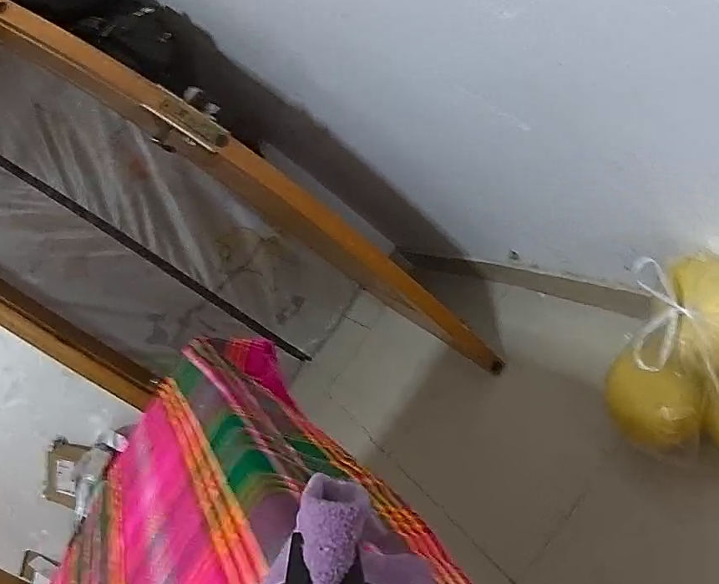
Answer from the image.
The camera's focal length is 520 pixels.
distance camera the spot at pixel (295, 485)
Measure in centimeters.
26.2
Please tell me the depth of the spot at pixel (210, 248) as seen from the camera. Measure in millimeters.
1969
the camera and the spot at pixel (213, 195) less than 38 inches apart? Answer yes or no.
No.
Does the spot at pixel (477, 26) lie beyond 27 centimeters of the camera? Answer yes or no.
Yes.
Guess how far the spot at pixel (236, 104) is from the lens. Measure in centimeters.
149.6
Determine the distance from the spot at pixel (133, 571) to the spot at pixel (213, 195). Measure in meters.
1.763
